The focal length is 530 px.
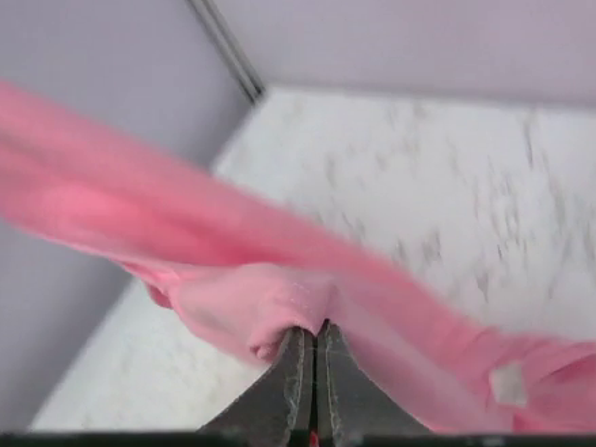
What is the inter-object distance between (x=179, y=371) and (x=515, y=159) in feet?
1.693

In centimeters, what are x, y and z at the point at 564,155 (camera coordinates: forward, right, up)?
(64.4, 32.8, 8.3)

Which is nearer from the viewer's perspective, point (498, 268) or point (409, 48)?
point (498, 268)

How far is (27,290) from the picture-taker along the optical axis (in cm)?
77.1

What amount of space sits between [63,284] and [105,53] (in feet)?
1.139

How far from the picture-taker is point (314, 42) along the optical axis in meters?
0.849

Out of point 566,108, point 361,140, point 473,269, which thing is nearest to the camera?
point 473,269

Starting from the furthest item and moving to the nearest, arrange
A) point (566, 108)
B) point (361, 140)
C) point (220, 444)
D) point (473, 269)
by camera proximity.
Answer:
point (361, 140) → point (566, 108) → point (473, 269) → point (220, 444)

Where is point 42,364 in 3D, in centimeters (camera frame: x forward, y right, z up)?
(80.6, -38.7, -21.5)

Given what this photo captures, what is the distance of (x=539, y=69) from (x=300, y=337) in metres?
0.663

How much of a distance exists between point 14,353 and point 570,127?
2.707 ft

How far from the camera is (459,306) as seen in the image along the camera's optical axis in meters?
0.585

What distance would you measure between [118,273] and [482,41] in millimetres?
649

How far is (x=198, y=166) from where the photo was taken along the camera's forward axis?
3.218 ft

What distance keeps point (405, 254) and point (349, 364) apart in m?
0.562

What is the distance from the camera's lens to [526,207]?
0.624 meters

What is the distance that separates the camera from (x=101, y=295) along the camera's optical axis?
34.04 inches

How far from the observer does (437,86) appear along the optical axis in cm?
78.8

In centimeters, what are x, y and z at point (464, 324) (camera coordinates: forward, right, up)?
(53.6, 17.3, -10.4)

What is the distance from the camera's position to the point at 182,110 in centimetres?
92.9

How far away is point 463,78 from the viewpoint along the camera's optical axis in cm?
74.8

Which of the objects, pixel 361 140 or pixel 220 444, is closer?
pixel 220 444

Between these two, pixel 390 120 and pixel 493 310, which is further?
pixel 390 120
